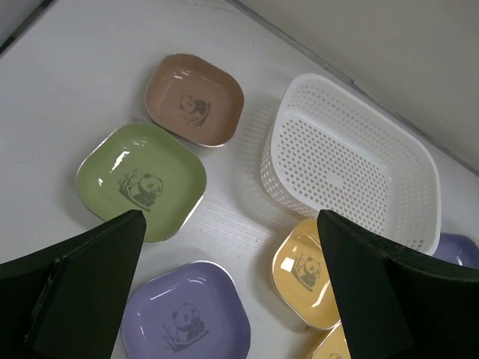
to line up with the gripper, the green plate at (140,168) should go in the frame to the right.
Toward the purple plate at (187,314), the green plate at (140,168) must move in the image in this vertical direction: down.
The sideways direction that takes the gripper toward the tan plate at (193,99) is left.
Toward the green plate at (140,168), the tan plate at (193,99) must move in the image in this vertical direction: down.
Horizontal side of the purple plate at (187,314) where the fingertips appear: right
